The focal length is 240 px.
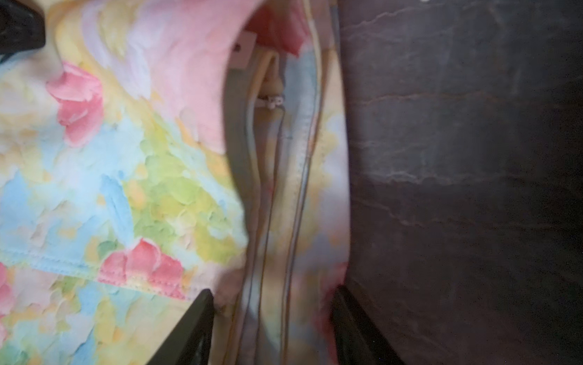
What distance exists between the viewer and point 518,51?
3.77 inches

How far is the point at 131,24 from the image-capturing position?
0.07 m

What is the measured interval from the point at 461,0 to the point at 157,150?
0.458 feet

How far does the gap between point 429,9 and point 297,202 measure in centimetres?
9.5

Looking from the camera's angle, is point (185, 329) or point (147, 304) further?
point (147, 304)

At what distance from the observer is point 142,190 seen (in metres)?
0.10

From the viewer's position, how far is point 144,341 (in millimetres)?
104

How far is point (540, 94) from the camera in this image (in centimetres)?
9.4

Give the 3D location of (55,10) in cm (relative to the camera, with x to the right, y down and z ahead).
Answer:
(-11.0, -7.5, 9.6)

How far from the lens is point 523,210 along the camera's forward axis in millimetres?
93

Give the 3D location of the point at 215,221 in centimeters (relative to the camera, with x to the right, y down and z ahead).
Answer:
(-3.1, 1.4, 9.4)

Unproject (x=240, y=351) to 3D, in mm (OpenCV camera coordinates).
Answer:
(-21, 61, 94)

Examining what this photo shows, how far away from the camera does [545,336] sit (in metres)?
0.09

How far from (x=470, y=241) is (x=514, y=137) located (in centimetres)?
4.0

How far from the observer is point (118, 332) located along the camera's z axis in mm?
106

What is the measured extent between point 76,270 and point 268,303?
0.319 feet

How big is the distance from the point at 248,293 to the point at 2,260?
13.7cm

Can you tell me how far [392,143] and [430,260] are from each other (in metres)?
0.04

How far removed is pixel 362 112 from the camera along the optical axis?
0.343 feet

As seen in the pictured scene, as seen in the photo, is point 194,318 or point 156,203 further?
point 156,203

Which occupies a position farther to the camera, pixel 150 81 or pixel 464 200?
pixel 464 200
